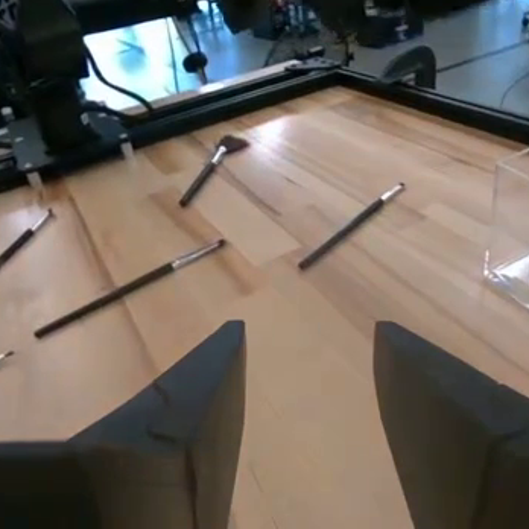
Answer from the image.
The silver ferrule seen at (186, 260) sits on which side of the fingers, left or right? Tell me briefly.
Hmm, left.
how much further forward from the gripper tips to the silver ferrule seen at (186, 260)
Tell me briefly.
The silver ferrule seen at (186, 260): 25.8 centimetres.
